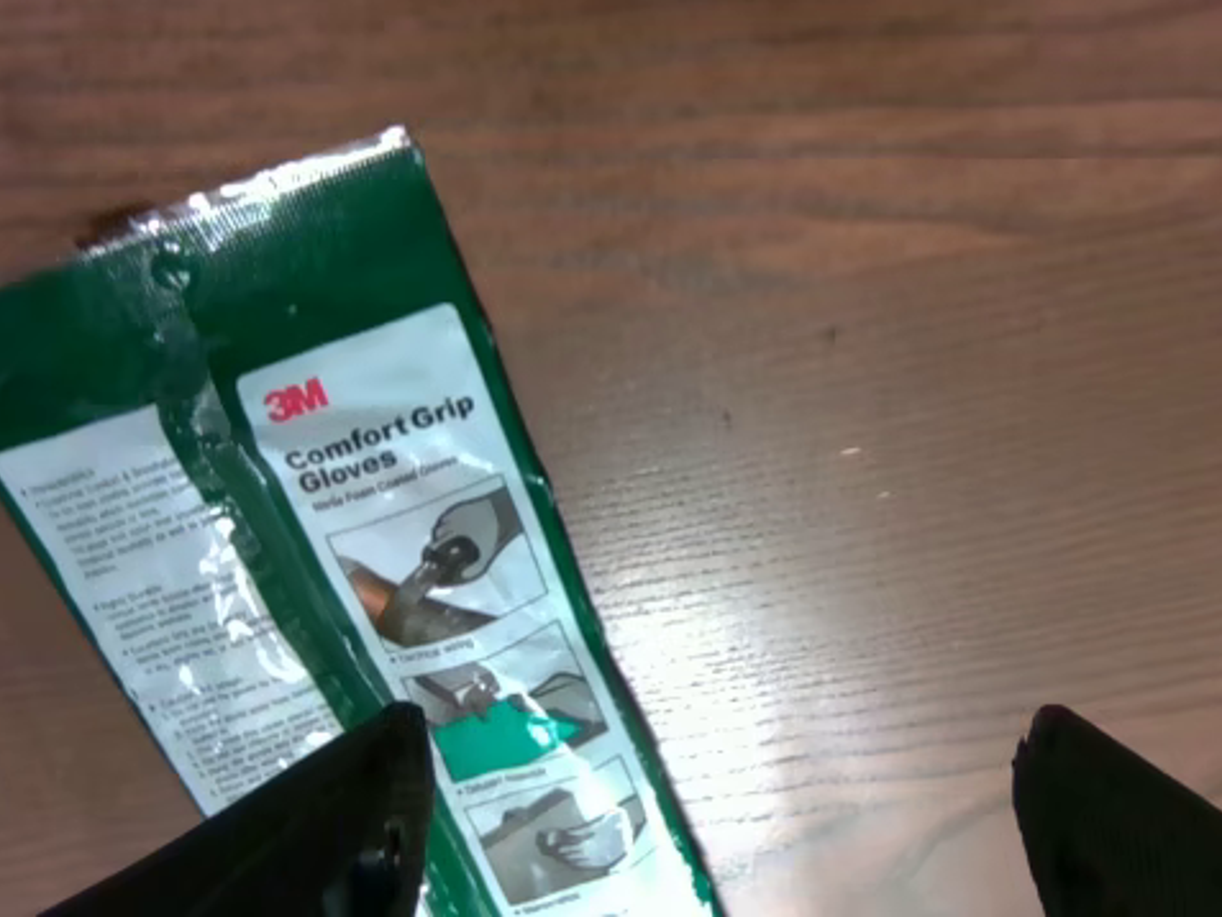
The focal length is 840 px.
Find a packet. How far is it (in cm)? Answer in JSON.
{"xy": [226, 395], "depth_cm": 21.7}
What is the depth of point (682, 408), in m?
0.240
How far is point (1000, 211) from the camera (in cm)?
23.3
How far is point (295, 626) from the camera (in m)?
0.234
